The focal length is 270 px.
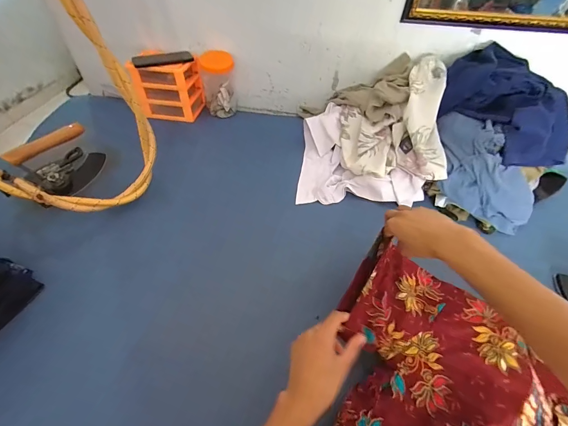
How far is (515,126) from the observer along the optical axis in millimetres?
564

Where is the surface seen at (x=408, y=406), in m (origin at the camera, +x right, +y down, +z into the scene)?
(0.187, 0.291, 0.407)

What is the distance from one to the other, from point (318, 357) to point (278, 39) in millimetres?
844

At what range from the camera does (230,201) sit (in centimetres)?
67.9

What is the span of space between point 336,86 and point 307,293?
63.1 centimetres

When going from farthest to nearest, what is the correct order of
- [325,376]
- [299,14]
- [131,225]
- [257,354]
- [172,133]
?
1. [172,133]
2. [299,14]
3. [131,225]
4. [257,354]
5. [325,376]

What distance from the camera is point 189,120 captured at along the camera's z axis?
2.920ft

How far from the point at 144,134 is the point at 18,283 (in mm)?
361

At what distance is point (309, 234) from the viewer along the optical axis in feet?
2.062

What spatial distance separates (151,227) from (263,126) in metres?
0.557

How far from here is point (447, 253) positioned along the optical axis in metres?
0.334

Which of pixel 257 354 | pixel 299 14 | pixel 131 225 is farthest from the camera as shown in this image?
pixel 299 14

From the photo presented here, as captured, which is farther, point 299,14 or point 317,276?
point 299,14

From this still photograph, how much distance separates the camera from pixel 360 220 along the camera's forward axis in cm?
64.5

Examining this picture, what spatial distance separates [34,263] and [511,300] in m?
0.763

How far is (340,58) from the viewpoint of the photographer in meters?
0.801

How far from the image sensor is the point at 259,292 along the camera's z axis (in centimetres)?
58.2

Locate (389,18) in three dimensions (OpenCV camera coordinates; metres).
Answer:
(0.273, -0.504, 0.708)

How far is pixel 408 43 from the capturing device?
2.706 ft

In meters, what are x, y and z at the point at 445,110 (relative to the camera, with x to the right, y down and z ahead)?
(0.392, -0.247, 0.658)

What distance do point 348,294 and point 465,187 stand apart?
0.403 metres

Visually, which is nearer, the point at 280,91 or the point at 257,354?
the point at 257,354

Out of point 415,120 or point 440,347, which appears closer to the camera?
point 440,347
